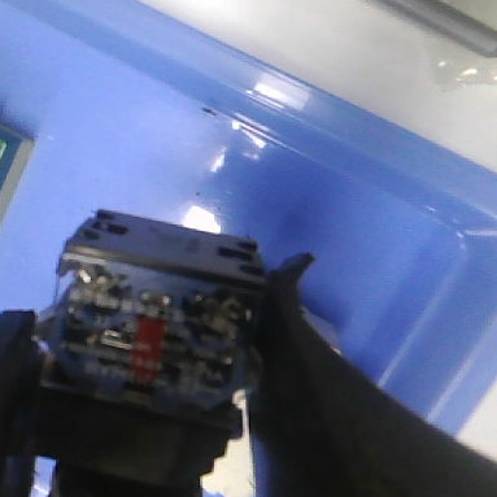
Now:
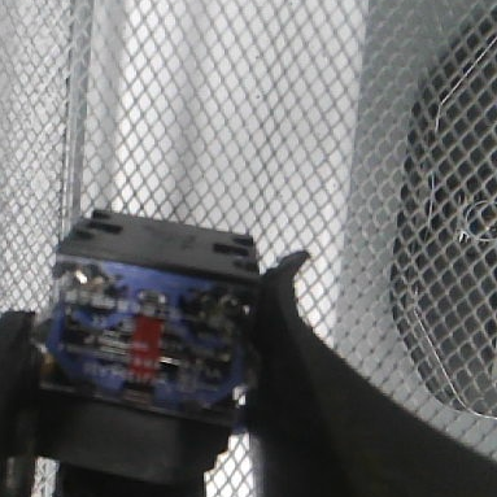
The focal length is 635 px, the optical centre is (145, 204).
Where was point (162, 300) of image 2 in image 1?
moved
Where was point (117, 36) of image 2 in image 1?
out of view
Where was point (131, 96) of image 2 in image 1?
out of view
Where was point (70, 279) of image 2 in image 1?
moved
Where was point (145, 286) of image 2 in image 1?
moved
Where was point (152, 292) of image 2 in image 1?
moved
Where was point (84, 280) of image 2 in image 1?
moved
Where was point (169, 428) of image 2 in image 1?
moved
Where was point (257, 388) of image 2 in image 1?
on the gripper
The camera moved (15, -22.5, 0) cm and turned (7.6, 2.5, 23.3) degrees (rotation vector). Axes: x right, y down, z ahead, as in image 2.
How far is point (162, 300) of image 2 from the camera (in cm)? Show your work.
In image 1: it moved, so can't triangulate
Depth ≈ 10.4 cm
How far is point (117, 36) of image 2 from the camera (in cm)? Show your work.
In image 1: out of view, so can't triangulate
Depth ≈ 23.2 cm
